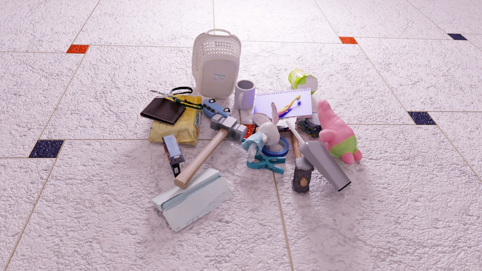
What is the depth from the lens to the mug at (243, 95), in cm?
128.5
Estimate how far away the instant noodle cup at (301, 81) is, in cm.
139.8
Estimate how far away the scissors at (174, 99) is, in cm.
119.5
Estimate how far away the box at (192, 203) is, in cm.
95.1
